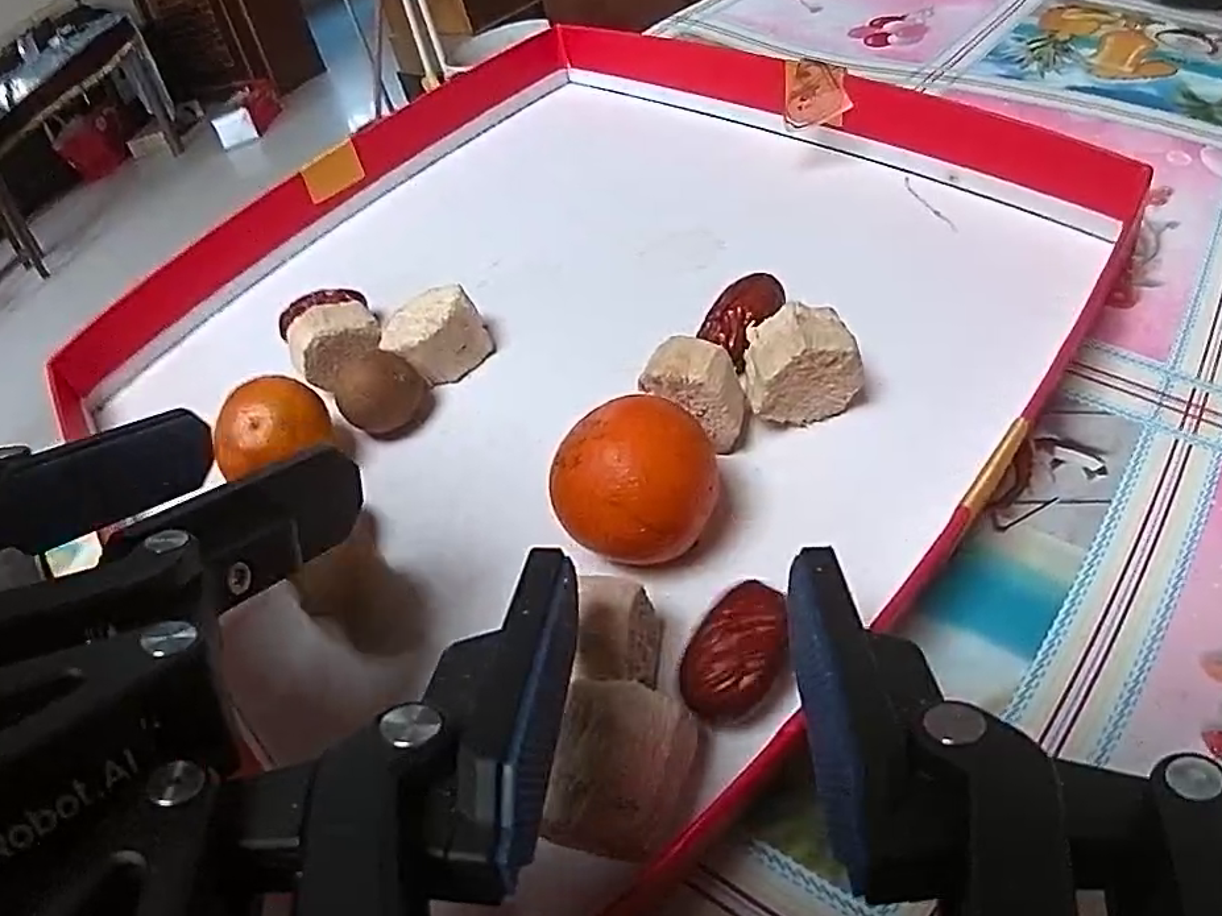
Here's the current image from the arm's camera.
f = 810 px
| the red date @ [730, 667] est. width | 16 mm. |
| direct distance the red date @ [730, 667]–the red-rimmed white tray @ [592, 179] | 201 mm. |
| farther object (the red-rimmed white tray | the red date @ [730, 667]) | The red-rimmed white tray. |
